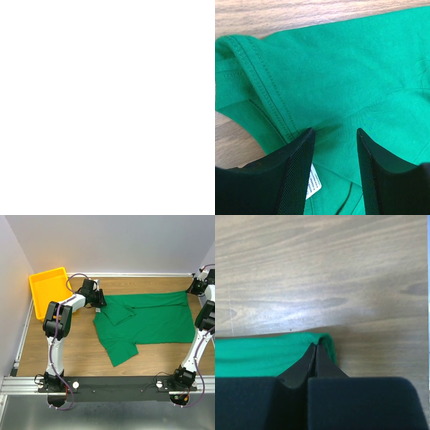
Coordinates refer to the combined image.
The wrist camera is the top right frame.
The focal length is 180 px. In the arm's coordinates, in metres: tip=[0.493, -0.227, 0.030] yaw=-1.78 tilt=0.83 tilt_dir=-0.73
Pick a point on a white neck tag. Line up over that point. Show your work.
White neck tag: at (312, 187)
Where the gripper would land: (330, 126)
Gap right in the picture ≈ -0.021 m
Gap up in the picture ≈ -0.052 m
Picture right, in the arm's axes = (cos(yaw), sin(yaw)) = (cos(-1.78), sin(-1.78)) = (-0.208, -0.978)
Picture up, in the arm's axes = (-sin(yaw), cos(yaw)) = (0.978, -0.208)
Move = gap right * picture right + gap up * picture up = -0.021 * (-0.208, -0.978) + (-0.052) * (0.978, -0.208) = (-0.046, 0.031) m
Goal = tip + move = (0.493, -0.227) + (-0.046, 0.031) = (0.447, -0.196) m
Distance to move = sqrt((-0.046)^2 + 0.031^2) = 0.055 m
Lined up before the move (within 0.02 m)? 0.055 >= 0.02, so no
